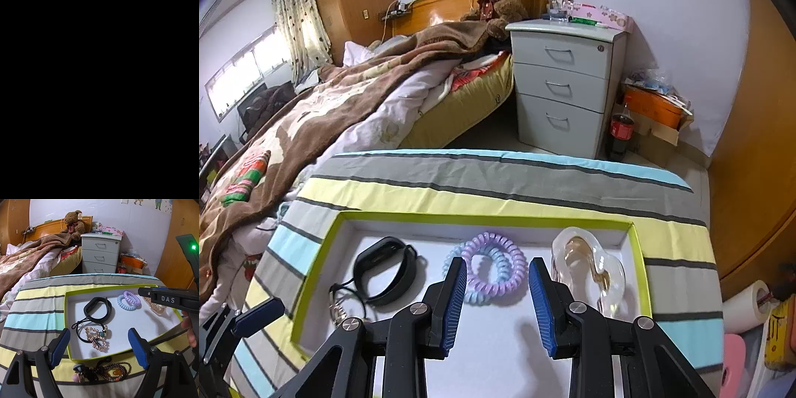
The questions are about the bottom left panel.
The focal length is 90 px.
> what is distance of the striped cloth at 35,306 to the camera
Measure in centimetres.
20.7 centimetres
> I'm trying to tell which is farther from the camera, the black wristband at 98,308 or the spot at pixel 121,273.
the spot at pixel 121,273
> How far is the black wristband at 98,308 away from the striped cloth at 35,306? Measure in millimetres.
164 millimetres
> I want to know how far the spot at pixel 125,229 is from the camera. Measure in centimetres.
99.3 centimetres
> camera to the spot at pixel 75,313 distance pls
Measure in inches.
8.0 inches
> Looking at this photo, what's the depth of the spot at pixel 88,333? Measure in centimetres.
16.1 centimetres
